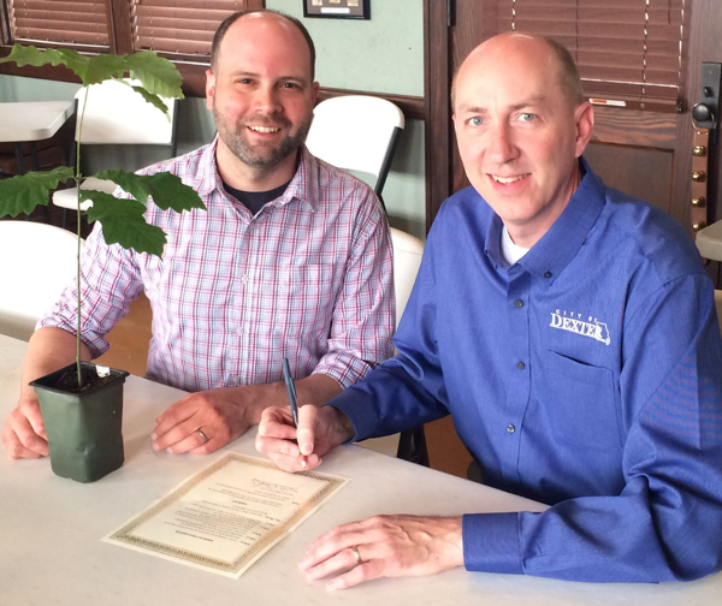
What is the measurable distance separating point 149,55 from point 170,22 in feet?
12.0

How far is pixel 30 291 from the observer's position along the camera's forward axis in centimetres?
220

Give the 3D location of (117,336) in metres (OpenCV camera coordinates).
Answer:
(-1.08, 0.15, 4.14)

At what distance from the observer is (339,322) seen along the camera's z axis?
196cm

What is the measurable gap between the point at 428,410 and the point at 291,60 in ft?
2.55

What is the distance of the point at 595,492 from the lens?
4.79ft

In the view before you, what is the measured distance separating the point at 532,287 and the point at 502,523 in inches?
16.2

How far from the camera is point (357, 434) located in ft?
5.15

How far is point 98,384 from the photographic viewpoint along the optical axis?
4.54 ft

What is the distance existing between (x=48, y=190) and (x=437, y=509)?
69 cm

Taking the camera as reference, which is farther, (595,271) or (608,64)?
(608,64)

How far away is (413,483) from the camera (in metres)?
1.37

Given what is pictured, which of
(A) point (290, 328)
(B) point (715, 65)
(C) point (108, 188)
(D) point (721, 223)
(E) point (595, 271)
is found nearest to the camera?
(E) point (595, 271)

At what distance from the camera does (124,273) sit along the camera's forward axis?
6.60 feet

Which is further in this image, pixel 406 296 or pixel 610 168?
pixel 610 168

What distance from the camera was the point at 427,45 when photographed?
3.88 m

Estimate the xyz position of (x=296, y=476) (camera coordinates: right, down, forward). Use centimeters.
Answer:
(-10, 26, 141)

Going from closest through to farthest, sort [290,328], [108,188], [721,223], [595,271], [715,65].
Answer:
[595,271] < [290,328] < [721,223] < [715,65] < [108,188]

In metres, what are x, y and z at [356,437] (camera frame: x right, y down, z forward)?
(-0.01, 0.23, 1.57)

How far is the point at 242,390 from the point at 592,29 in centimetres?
234

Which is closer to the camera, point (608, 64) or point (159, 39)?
point (608, 64)

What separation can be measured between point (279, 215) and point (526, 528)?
3.13 ft

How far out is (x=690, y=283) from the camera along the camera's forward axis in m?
1.27
